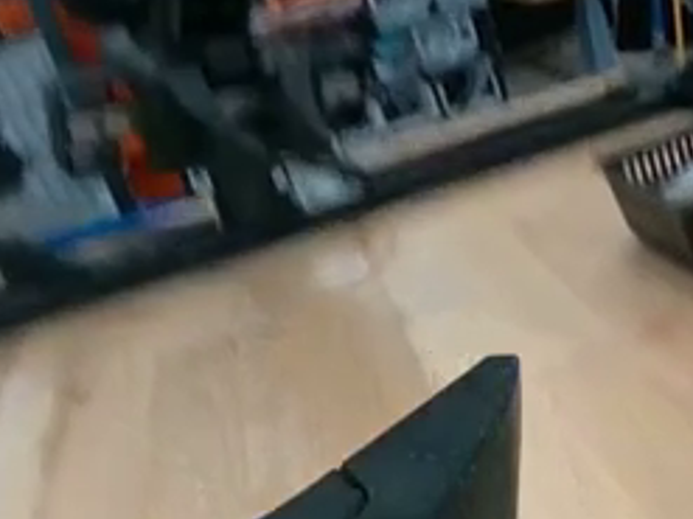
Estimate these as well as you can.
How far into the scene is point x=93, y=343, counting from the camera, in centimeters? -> 65.6
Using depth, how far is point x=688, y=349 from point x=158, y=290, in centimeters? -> 42.3
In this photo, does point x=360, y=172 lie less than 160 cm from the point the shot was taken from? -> Yep.
